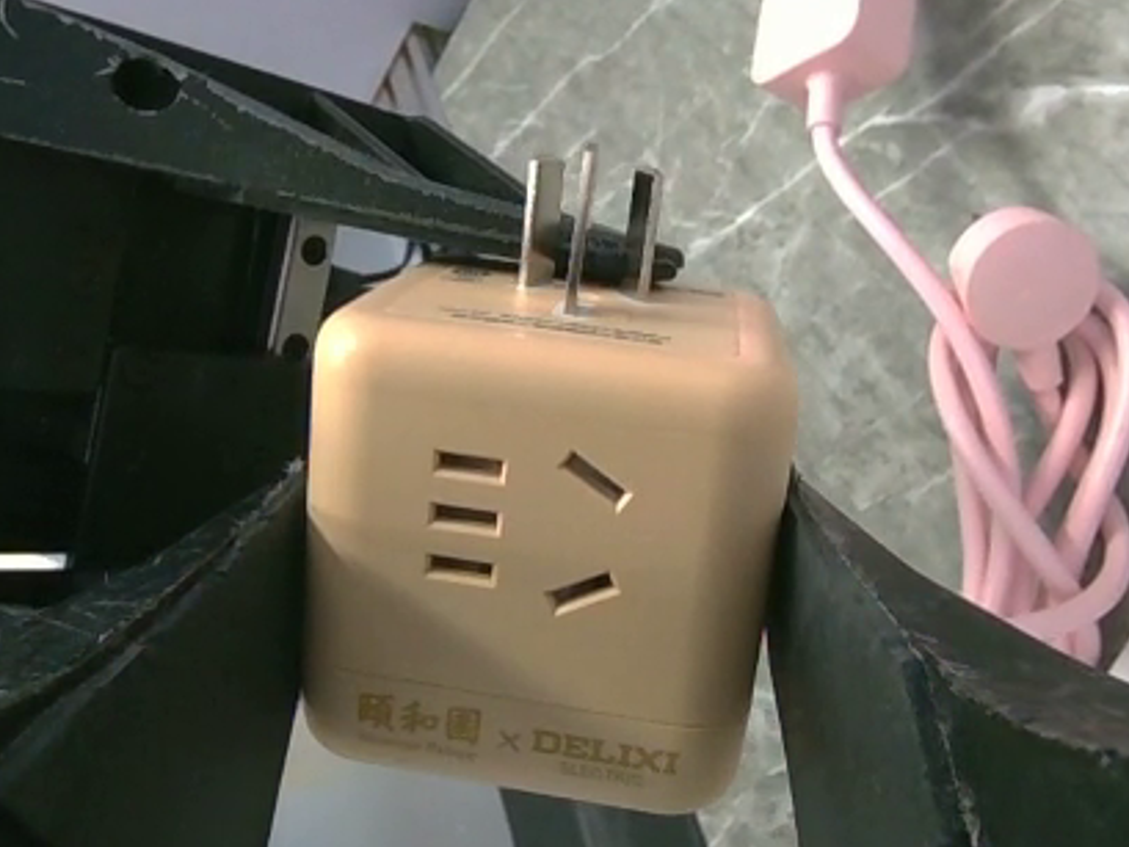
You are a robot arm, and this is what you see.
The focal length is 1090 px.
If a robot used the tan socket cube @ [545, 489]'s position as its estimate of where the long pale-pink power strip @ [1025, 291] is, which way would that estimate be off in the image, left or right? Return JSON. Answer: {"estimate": "left"}
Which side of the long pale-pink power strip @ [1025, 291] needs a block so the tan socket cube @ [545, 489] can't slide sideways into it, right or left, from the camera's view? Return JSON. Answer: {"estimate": "left"}
